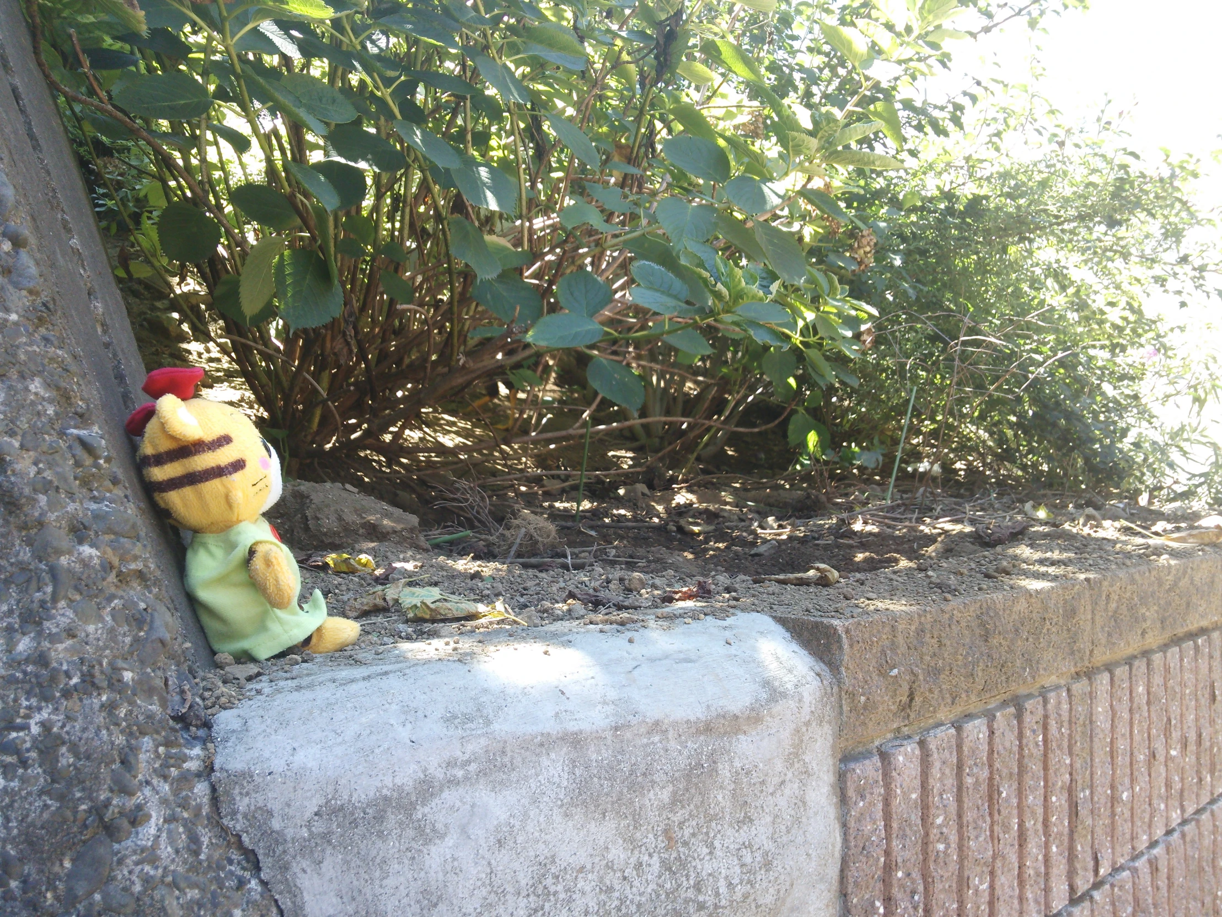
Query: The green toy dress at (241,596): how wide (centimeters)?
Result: 8.5
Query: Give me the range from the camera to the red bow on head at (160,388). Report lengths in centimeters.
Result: 67.2
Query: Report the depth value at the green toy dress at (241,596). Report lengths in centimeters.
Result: 67.1
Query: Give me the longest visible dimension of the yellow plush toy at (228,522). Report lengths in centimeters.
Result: 17.8
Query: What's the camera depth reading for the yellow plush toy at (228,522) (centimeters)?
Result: 67.5
